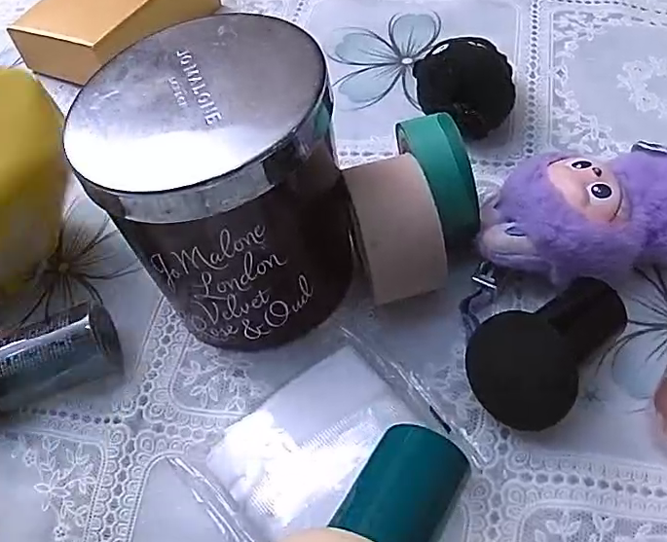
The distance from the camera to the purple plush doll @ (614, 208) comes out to 0.23 m.
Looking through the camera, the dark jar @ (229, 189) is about 0.19 m away.
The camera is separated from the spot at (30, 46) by 0.38 m.
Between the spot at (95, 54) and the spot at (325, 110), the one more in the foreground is the spot at (325, 110).
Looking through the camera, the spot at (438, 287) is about 0.25 m away.
